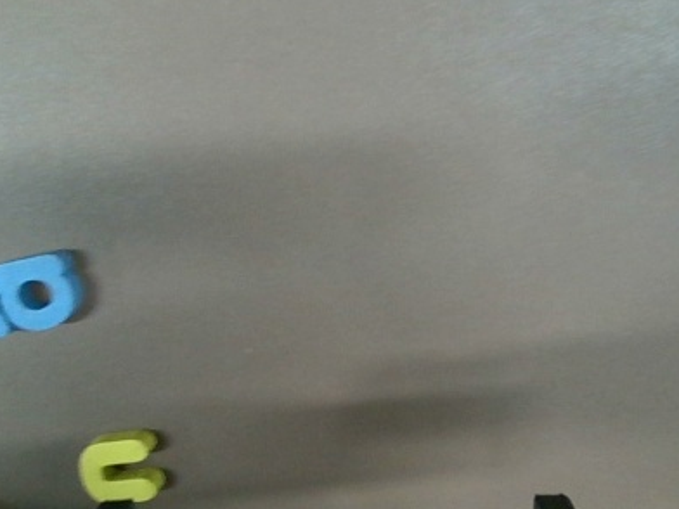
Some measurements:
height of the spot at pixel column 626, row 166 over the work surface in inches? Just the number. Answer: 0.0
